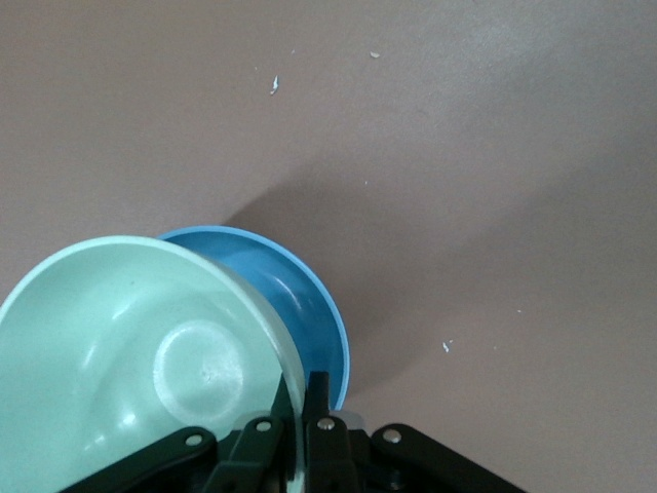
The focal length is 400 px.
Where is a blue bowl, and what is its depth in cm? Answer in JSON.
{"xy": [283, 279], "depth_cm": 22.9}
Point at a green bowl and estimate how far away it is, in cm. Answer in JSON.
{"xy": [136, 341], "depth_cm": 19.4}
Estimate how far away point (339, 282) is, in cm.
23.8
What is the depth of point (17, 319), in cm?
15.4
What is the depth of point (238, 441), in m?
0.110
